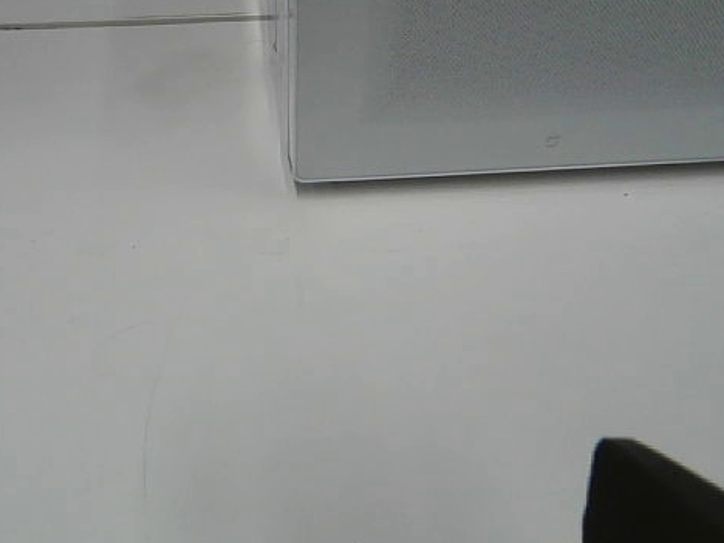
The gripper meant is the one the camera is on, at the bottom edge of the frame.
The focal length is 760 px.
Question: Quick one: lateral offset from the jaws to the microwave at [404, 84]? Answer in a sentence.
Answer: The left-right offset of the microwave with respect to the end effector is 81 mm right.

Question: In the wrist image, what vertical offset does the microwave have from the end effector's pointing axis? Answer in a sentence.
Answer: In the end effector frame, the vertical misalignment between the approach axis and the microwave is 46 mm up.

